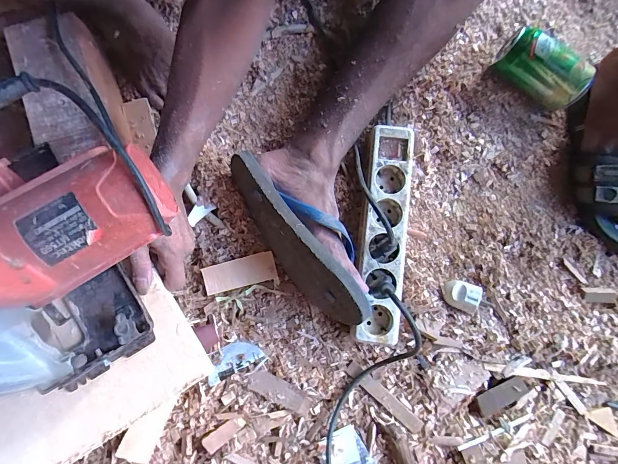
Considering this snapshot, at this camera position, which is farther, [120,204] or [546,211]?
[546,211]

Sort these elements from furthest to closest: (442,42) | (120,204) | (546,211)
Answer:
(546,211) > (442,42) > (120,204)

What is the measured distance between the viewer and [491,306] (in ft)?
1.460

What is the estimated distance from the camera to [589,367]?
44.5 cm

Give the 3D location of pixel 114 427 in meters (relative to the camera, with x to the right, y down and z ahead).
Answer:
(-0.213, 0.213, 0.365)

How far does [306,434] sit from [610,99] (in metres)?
0.594

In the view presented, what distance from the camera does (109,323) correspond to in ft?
1.204

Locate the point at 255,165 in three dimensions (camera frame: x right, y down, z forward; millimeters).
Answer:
(-64, -78, 397)

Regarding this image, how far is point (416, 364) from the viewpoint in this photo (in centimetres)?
44.8

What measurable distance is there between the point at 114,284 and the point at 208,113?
21.3cm

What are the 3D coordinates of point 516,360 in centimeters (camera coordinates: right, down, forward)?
(27.2, 16.9, 44.5)

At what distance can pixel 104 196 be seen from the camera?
0.264m

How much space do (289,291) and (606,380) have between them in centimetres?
43.3

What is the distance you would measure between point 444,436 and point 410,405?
0.171 feet

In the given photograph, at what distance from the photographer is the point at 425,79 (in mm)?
481

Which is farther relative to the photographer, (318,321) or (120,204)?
(318,321)

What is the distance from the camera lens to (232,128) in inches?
19.08

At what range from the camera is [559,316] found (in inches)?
17.43

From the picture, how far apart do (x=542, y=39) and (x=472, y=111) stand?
0.118m

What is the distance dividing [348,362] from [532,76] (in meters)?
0.471

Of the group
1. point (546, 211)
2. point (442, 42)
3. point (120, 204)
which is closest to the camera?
point (120, 204)

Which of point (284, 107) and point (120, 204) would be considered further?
point (284, 107)

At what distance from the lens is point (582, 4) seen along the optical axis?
1.766 feet
